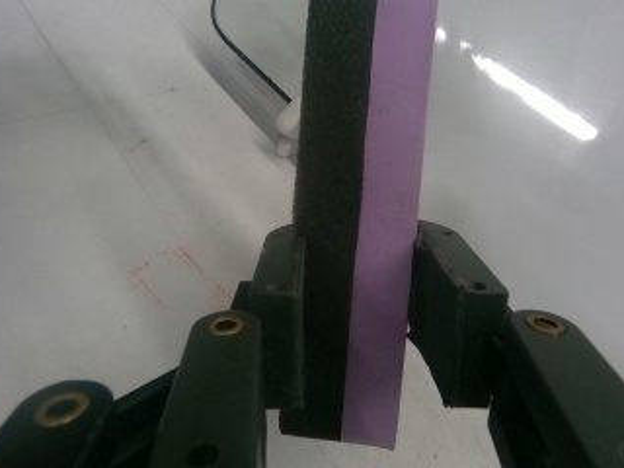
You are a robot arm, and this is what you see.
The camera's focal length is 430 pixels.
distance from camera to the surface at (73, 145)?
22.0 cm
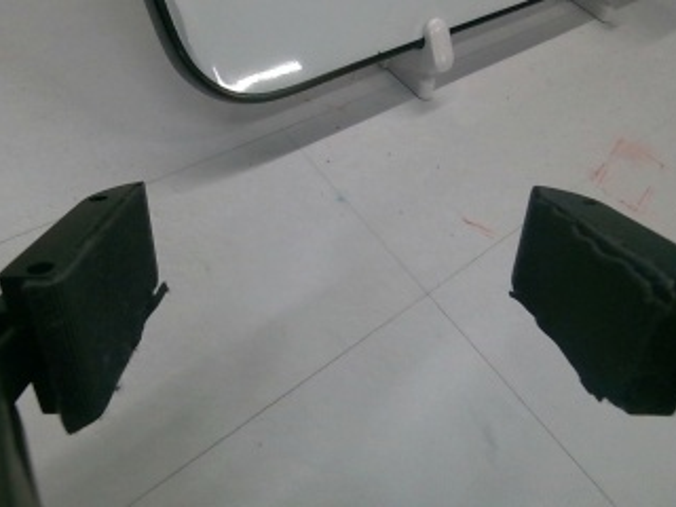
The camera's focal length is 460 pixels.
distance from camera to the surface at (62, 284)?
6.3 cm
